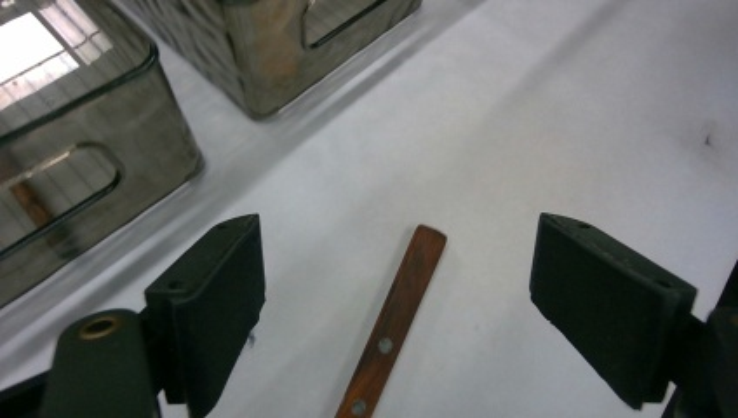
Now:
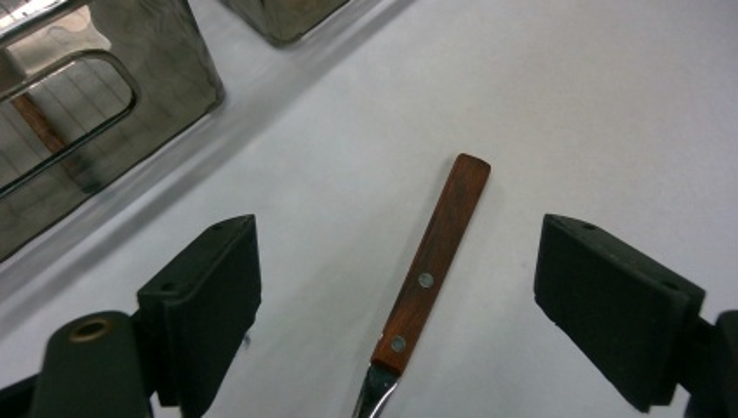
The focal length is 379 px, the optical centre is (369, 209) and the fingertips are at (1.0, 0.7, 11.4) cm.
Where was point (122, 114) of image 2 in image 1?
[108, 189]
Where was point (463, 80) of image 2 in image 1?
[424, 154]
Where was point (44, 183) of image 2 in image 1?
[25, 254]
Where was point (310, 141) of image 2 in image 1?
[282, 209]
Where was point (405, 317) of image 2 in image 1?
[365, 381]
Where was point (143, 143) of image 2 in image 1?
[124, 211]
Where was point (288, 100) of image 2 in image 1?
[263, 169]
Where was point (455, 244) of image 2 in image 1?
[413, 309]
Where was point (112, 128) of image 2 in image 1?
[99, 200]
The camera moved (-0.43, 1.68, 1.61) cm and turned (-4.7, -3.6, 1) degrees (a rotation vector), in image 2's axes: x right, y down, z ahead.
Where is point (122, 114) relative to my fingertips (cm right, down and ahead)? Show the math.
Match in image 1: (108, 189)
Lens distortion: small
Corrected for the turn = (108, 189) rotated by (4.7, 3.6, -1) degrees = (139, 163)
Shift in y = 163 − 114 = 49 px
Pixels from centre = 163 − 209 = -46 px
Depth = (focal length × move down − pixels from centre × move ahead) / shift = (379 × 1.68 − (-46) × 1.61) / 49 = (636.72 − (-74.06)) / 49 = 710.78 / 49 = 14.5 cm
Right of the camera = (x − centre x) × depth / focal length = (122 − 369) × 14.5 / 379 = -9.4 cm
Down from the camera = (y − centre y) × depth / focal length = (114 − 209) × 14.5 / 379 = -3.6 cm
Offset = (right, down, depth) − fingertips = (-9.4, -3.6, 14.5) − (1.0, 0.7, 11.4) = (-10.4, -4.3, 3.1) cm
Between the fingers? no
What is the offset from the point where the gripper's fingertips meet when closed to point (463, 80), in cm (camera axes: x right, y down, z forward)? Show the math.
Match in image 1: (424, 154)
Lens distortion: small
Corrected for the turn = (424, 154) rotated by (4.7, 3.6, -1) degrees = (448, 120)
Shift in y = 120 − 80 = 40 px
Pixels from centre = 120 − 209 = -89 px
Depth = (focal length × move down − pixels from centre × move ahead) / shift = (379 × 1.68 − (-89) × 1.61) / 40 = (636.72 − (-143.29)) / 40 = 780.01 / 40 = 19.5 cm
Right of the camera = (x − centre x) × depth / focal length = (463 − 369) × 19.5 / 379 = 4.8 cm
Down from the camera = (y − centre y) × depth / focal length = (80 − 209) × 19.5 / 379 = -6.6 cm
Offset = (right, down, depth) − fingertips = (4.8, -6.6, 19.5) − (1.0, 0.7, 11.4) = (3.8, -7.3, 8.1) cm
Between the fingers? no
